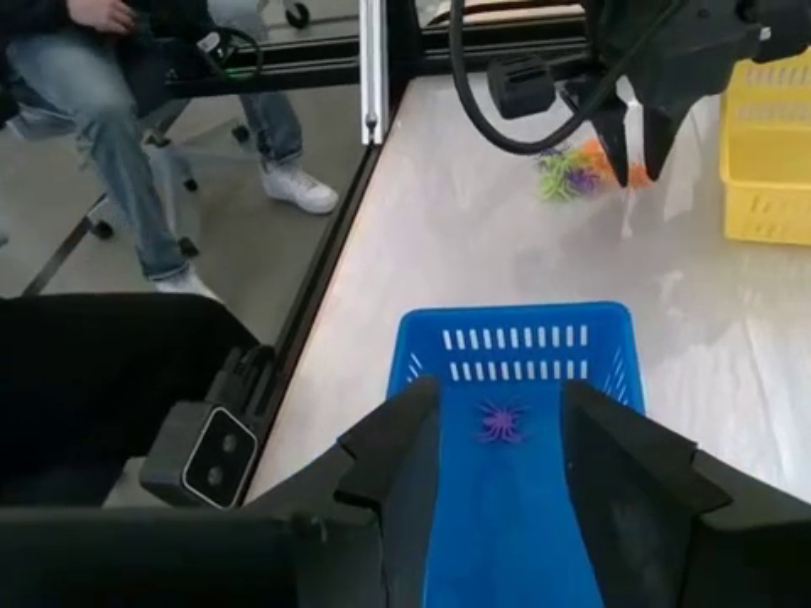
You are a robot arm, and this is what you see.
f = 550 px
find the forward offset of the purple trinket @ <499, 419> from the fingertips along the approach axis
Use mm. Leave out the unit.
158

